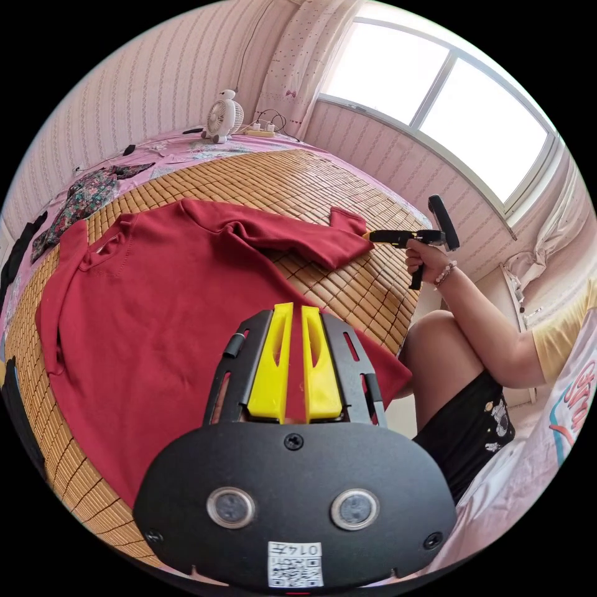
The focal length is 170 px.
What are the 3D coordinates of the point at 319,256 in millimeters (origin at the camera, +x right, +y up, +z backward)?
(35, 88, -313)

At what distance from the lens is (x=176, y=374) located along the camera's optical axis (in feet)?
0.589

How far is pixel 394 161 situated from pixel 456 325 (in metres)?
1.419

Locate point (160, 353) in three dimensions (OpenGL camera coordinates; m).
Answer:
(-0.188, -0.065, -0.184)

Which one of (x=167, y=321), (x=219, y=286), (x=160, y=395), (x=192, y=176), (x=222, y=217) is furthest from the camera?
(x=192, y=176)

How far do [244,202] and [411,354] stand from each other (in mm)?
514

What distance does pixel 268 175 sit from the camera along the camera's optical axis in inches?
18.99

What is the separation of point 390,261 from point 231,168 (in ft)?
1.946

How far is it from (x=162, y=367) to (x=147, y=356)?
3.0cm

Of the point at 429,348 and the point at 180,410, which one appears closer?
the point at 180,410

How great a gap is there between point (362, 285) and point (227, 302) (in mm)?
252

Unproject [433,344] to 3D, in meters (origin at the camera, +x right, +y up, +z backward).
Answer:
(0.251, -0.076, -0.270)

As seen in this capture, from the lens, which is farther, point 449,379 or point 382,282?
point 382,282

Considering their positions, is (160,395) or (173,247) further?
(173,247)

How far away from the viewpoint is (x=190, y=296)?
0.233 m

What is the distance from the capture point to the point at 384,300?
334mm

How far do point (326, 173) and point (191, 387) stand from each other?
0.813 m

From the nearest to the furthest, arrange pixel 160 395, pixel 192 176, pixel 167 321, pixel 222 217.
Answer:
pixel 160 395
pixel 167 321
pixel 222 217
pixel 192 176

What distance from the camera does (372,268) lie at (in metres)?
0.370

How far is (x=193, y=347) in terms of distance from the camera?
201mm

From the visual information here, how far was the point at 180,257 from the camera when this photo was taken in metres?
0.258

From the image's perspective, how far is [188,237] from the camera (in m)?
0.280

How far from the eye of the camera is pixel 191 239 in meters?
0.279
